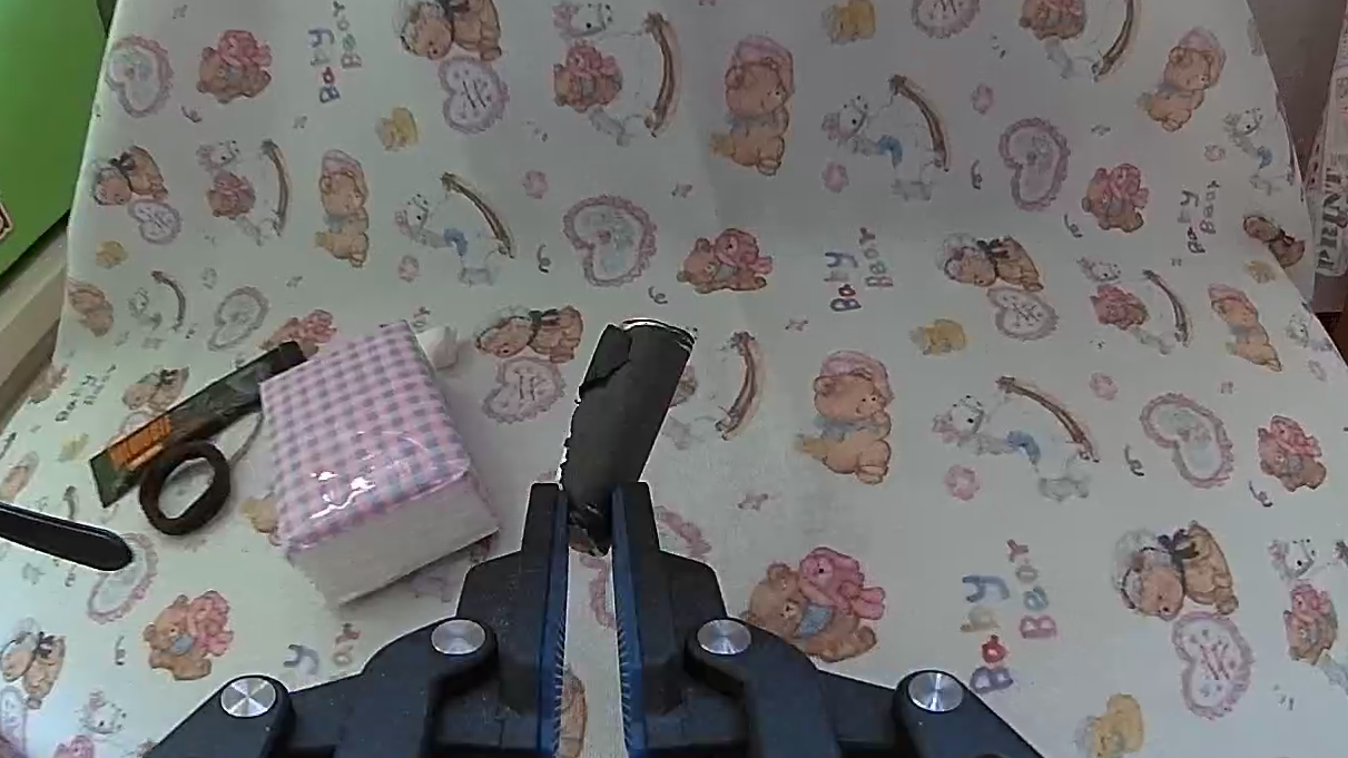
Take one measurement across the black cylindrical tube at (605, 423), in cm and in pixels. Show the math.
Real size ≈ 1.7 cm
Edge pixels: (573, 410), (654, 443)
Size in pixels = √((654 − 573)² + (443 − 410)²) = 87 px
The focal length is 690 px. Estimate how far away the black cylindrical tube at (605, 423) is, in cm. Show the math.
Depth = focal length × real size / size in pixels = 690 × 1.7 / 87 = 13.5 cm
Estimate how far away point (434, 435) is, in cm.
16.4
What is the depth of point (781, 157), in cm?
22.6
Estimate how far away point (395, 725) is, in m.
0.061
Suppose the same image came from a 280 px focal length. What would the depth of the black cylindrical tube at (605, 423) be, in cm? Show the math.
Depth = focal length × real size / size in pixels = 280 × 1.7 / 87 = 5.5 cm
